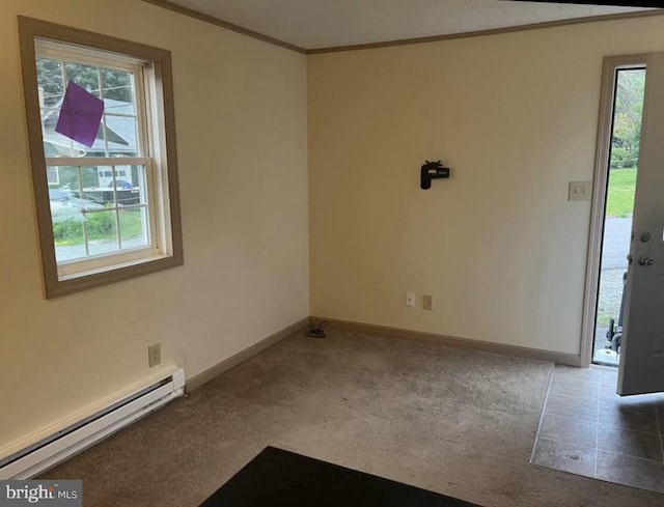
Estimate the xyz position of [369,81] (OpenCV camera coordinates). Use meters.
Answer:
(0.30, -1.38, 4.02)

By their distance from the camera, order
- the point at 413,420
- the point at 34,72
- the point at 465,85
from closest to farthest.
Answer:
the point at 34,72 → the point at 413,420 → the point at 465,85

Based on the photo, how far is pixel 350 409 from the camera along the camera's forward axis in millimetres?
3021

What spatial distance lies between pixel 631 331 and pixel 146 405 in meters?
2.89

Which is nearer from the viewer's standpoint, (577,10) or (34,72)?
(34,72)

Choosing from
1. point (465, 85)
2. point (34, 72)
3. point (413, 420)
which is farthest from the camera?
point (465, 85)

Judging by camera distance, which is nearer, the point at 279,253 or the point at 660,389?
the point at 660,389

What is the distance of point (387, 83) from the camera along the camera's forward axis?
3.96m

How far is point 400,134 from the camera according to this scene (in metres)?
3.98

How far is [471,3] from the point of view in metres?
2.95

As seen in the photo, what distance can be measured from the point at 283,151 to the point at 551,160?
2011 mm

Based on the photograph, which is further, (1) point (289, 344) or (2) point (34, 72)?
(1) point (289, 344)

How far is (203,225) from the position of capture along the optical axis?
3.29 m

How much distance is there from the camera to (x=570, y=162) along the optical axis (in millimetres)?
3482

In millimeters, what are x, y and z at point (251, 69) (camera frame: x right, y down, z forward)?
(-576, -1315, 3592)

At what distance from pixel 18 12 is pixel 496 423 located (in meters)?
3.11

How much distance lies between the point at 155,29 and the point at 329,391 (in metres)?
2.40

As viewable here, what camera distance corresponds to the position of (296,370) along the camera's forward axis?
11.7ft

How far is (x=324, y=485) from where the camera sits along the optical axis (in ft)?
3.76

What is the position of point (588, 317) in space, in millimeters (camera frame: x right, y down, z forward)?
(1821, 456, 3557)

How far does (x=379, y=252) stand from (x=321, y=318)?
2.81 feet

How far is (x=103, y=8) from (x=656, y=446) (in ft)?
11.8

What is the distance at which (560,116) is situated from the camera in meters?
3.46
